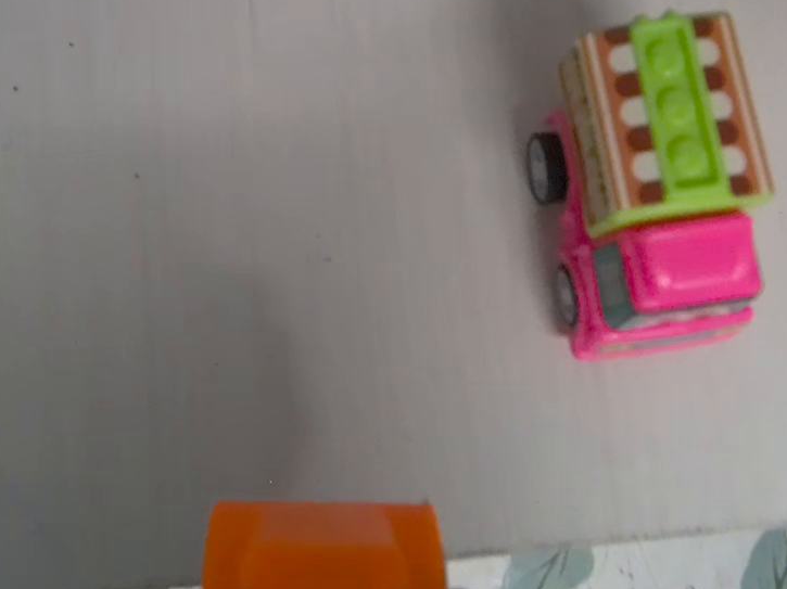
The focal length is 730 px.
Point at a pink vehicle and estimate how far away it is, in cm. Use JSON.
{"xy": [659, 280], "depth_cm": 11.2}
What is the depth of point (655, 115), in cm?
11.2
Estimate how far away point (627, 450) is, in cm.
13.3
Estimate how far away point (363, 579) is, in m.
0.076
